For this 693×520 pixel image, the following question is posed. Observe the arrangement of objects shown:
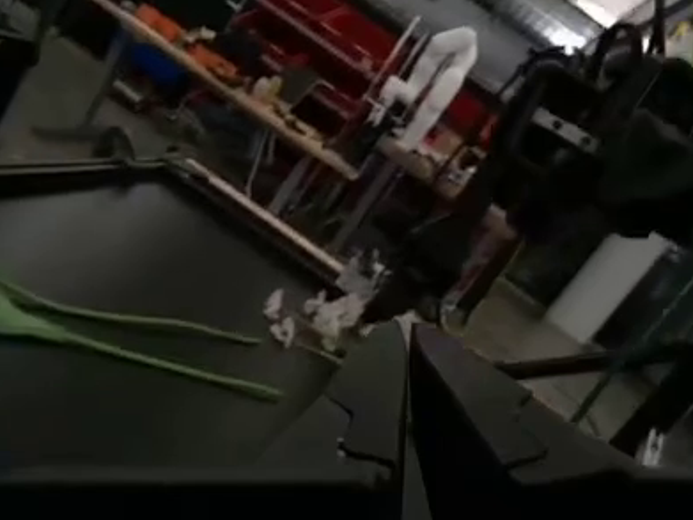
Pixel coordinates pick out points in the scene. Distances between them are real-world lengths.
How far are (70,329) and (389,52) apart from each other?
4139mm

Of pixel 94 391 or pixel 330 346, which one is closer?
pixel 94 391

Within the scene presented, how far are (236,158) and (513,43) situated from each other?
2319 millimetres

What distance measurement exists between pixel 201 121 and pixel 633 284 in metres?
4.53

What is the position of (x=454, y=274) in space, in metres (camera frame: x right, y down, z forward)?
(0.137, 0.018, 0.727)

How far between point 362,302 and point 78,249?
1.084 feet

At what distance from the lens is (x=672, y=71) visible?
14.02 inches

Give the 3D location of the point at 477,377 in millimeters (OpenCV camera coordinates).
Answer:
(18, 16, 79)

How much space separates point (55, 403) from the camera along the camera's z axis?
0.33 metres

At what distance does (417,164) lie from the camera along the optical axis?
2701 millimetres

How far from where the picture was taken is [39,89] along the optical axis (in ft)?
11.62

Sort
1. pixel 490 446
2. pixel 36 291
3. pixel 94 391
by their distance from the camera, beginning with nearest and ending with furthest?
pixel 490 446 → pixel 94 391 → pixel 36 291

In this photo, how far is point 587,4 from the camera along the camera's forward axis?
13.348 ft

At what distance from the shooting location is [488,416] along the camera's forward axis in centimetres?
6.8

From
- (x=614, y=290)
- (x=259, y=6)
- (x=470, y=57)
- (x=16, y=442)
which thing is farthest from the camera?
(x=614, y=290)

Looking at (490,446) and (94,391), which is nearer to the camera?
(490,446)

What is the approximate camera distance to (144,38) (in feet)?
9.40

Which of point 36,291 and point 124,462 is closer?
point 124,462

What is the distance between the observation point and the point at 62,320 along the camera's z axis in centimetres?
40.5

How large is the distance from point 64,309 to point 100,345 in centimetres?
4.1

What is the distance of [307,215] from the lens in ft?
14.28

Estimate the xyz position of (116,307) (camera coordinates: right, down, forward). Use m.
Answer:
(-0.182, 0.038, 0.457)
